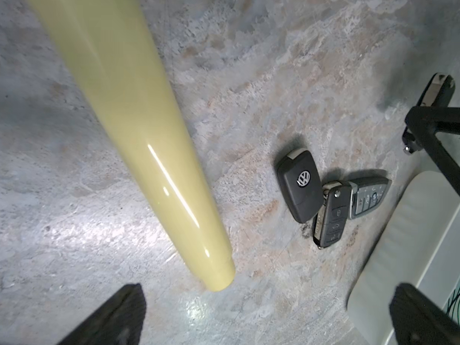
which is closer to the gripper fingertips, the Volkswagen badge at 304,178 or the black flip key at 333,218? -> the Volkswagen badge
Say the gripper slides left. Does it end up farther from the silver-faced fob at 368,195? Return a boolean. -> true
